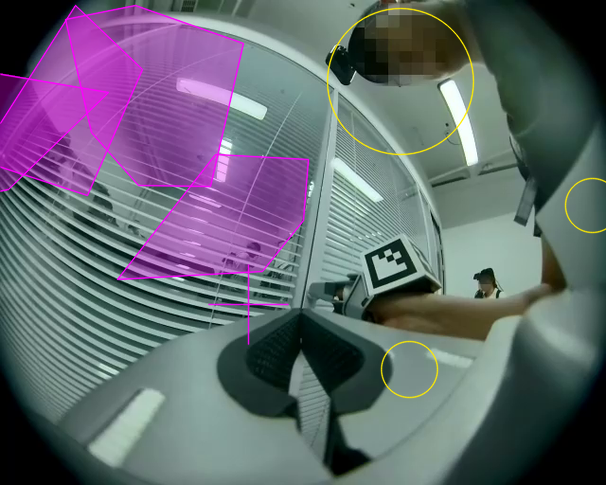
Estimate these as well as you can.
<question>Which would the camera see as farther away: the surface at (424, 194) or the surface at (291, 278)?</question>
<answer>surface at (424, 194)</answer>
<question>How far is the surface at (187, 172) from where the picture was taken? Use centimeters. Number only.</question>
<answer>22.2</answer>
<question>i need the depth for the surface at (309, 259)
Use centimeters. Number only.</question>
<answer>31.6</answer>
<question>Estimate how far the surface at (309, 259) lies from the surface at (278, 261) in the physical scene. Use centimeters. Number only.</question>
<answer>6.7</answer>
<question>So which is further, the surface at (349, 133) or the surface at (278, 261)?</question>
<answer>surface at (349, 133)</answer>
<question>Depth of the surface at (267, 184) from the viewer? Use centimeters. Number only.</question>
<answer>31.8</answer>
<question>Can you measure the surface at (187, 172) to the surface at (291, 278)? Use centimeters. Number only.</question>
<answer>31.2</answer>
